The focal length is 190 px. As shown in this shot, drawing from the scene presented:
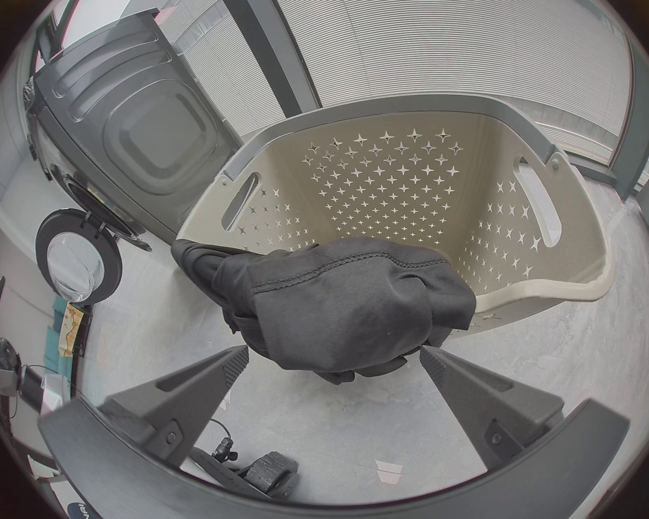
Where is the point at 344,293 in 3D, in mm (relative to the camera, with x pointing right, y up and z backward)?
(11, -18, -100)

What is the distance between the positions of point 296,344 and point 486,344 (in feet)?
1.355

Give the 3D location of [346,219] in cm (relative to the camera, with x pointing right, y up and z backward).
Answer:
(5.1, 9.4, -42.2)

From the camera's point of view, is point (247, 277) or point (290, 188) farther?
point (290, 188)

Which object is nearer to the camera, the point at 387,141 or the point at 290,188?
the point at 387,141

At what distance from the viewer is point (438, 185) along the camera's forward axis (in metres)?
0.264

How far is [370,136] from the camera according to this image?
23.7 cm

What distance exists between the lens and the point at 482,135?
159mm

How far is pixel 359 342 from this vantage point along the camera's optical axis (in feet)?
0.320

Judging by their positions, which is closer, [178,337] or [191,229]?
[191,229]

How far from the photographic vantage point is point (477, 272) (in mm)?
250

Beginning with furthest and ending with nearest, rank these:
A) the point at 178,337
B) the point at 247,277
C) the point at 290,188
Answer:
1. the point at 178,337
2. the point at 290,188
3. the point at 247,277

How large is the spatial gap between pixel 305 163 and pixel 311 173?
0.022 m

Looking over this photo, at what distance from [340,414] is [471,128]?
21.39 inches

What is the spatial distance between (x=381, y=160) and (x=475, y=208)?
17.3cm

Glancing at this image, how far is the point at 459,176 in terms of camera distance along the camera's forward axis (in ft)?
0.757

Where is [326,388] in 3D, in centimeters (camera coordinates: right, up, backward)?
(0.3, -28.3, -35.9)

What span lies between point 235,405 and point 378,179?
646 mm

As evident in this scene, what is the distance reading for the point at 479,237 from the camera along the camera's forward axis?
24.1cm

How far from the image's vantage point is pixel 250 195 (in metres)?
0.275

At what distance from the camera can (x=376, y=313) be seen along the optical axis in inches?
3.71

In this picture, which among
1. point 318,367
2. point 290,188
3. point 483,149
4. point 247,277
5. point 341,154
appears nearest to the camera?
point 318,367

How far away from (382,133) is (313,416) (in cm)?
54.9
